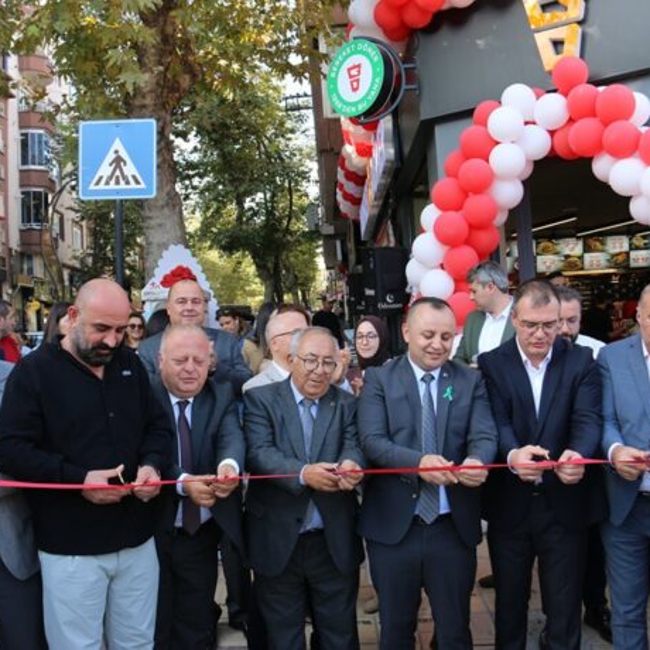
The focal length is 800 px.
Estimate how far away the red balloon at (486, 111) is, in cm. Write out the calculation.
Edge pixels: (492, 100), (474, 124)
Actual size: about 28.5 cm
Size in the image = sqrt((492 - 474)^2 + (124 - 100)^2) = 30 px
Depth = focal length * actual size / size in the image = 800 * 28.5 / 30 = 760.0 cm
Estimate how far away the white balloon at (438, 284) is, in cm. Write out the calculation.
Edge pixels: (418, 286), (454, 285)
Actual size: about 34.3 cm
Size in the image = sqrt((454 - 418)^2 + (286 - 285)^2) = 36 px
Depth = focal length * actual size / size in the image = 800 * 34.3 / 36 = 762.2 cm
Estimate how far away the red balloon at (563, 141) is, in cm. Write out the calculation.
Edge pixels: (567, 123), (572, 159)
Actual size: about 34.0 cm
Size in the image = sqrt((572 - 567)^2 + (159 - 123)^2) = 36 px
Depth = focal length * actual size / size in the image = 800 * 34.0 / 36 = 755.6 cm
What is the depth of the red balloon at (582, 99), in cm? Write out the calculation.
Edge pixels: (583, 84), (582, 118)
Actual size: about 30.7 cm
Size in the image = sqrt((583 - 582)^2 + (118 - 84)^2) = 34 px
Depth = focal length * actual size / size in the image = 800 * 30.7 / 34 = 722.4 cm
